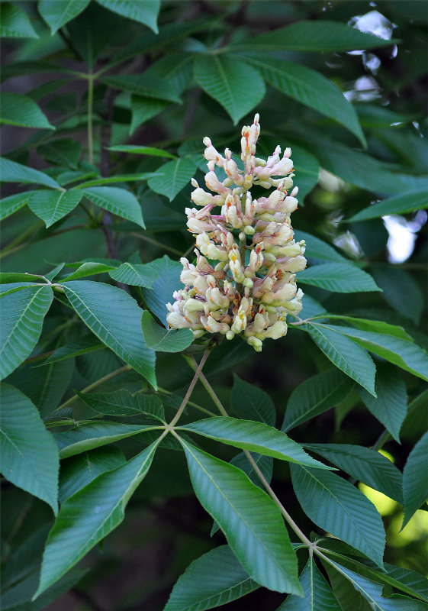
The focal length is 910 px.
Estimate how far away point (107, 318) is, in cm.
54.9
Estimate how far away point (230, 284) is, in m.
0.579
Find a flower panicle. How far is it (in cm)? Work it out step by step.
Location: (242, 249)
Edges: (230, 338), (255, 116)
Size in the image = sqrt((255 - 230)^2 + (338 - 116)^2) = 223 px
Actual size ≈ 14.5 cm
Depth = focal length * actual size / size in the image = 910 * 14.5 / 223 = 59.2 cm
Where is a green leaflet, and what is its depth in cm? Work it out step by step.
Location: (94, 521)
Edges: (33, 597), (154, 441)
Size in the image = sqrt((154 - 33)^2 + (597 - 441)^2) = 197 px
Actual size ≈ 10.7 cm
Depth = focal length * actual size / size in the image = 910 * 10.7 / 197 = 49.4 cm
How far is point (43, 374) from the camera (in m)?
0.711
